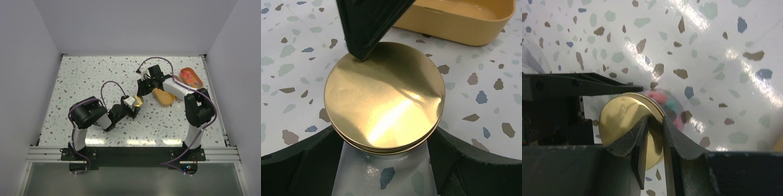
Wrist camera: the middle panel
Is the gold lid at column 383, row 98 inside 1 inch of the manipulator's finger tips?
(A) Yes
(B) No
(B)
